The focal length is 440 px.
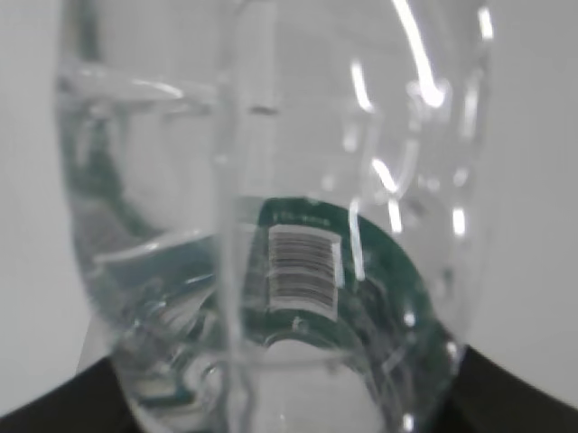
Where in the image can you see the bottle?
(272, 135)

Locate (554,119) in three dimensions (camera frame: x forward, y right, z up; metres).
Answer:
(0.293, 0.173, 0.053)

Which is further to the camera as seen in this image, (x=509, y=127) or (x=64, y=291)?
(x=64, y=291)

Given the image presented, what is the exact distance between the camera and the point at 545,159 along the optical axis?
0.960ft

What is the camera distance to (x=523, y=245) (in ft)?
0.97

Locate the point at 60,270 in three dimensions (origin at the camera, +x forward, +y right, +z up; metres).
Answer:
(0.392, -0.203, -0.061)

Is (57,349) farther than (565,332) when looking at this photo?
Yes

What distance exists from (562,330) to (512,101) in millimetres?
154

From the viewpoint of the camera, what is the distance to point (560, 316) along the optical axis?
28.7 centimetres

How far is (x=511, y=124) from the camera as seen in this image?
302mm

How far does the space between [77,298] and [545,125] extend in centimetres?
39.6

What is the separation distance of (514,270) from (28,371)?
37.6 centimetres

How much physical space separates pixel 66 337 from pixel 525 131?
0.39m

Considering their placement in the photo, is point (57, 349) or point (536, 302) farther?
point (57, 349)

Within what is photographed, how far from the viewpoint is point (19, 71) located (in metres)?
0.35

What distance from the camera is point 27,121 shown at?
360mm

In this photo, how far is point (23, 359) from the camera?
35.6 cm

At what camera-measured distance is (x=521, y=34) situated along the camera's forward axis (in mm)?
306
